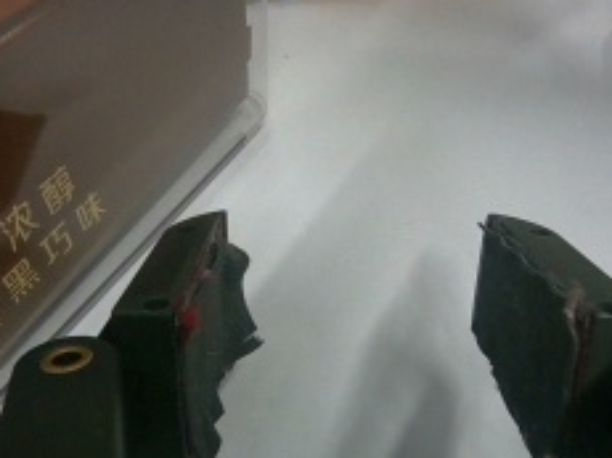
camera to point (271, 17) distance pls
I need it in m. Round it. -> 0.19 m
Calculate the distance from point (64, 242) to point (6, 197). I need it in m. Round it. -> 0.02 m
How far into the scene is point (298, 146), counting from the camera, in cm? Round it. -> 16 cm
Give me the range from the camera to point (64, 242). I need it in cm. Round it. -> 11 cm
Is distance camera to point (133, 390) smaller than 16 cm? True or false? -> True
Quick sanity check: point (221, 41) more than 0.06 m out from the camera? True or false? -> True
